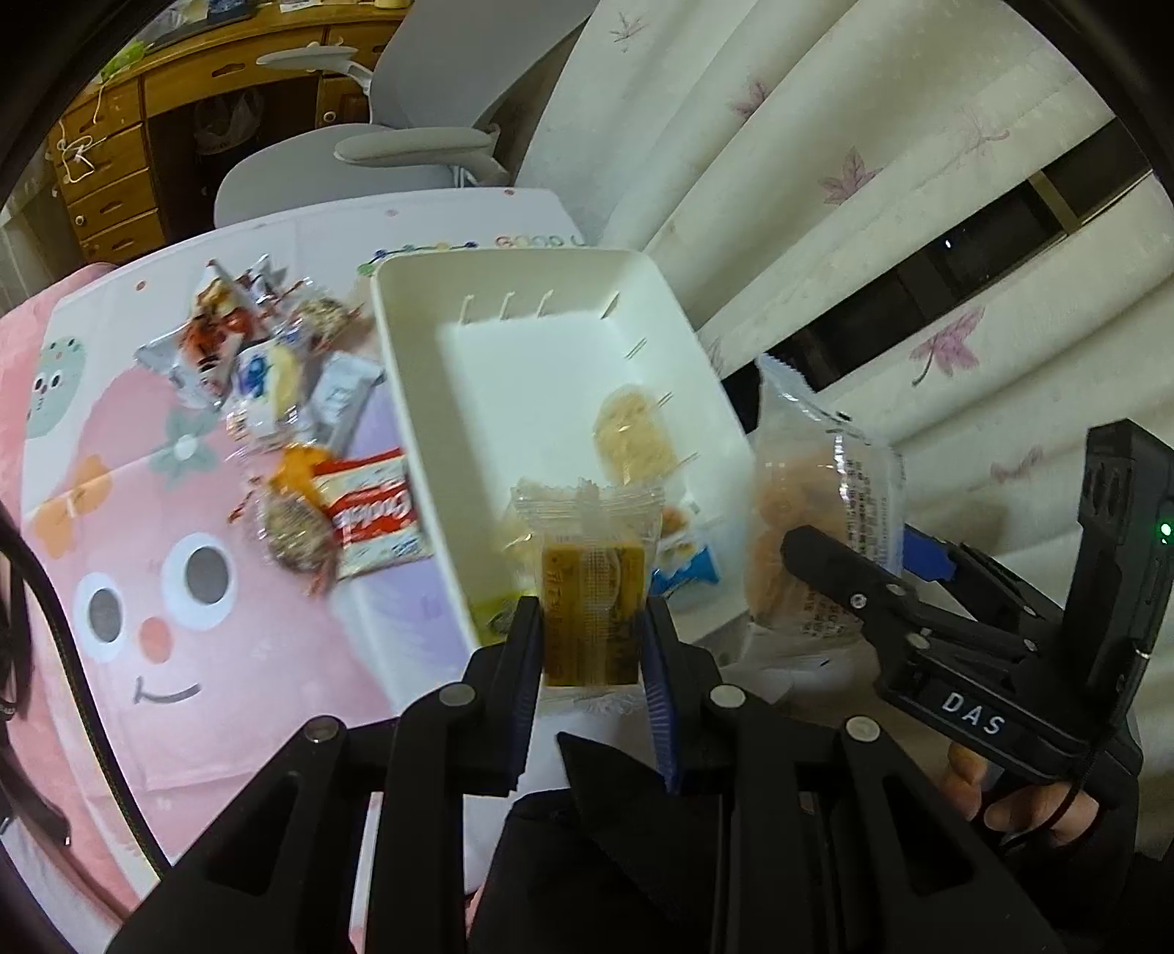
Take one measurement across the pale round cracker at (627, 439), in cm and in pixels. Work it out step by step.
True span ≈ 6.5 cm
Opposite edges: (596, 452), (664, 425)
Span in the image = sqrt((664 - 596)^2 + (452 - 425)^2) = 73 px
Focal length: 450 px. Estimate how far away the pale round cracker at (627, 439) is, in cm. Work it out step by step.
Distance from the camera = focal length * true span / span in the image = 450 * 6.5 / 73 = 40.1 cm
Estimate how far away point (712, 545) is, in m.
0.39
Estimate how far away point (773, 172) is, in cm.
26.8
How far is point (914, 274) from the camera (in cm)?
36.1
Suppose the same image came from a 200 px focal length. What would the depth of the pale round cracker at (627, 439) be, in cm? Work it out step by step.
Distance from the camera = focal length * true span / span in the image = 200 * 6.5 / 73 = 17.8 cm
